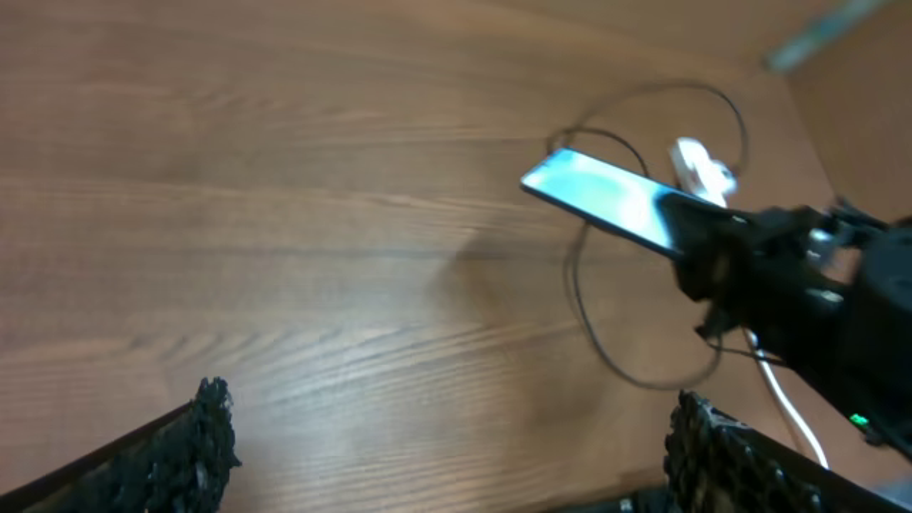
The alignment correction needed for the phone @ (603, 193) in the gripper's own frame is 12.7 cm right and 5.4 cm down.
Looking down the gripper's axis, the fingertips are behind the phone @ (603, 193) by 31.5 cm.
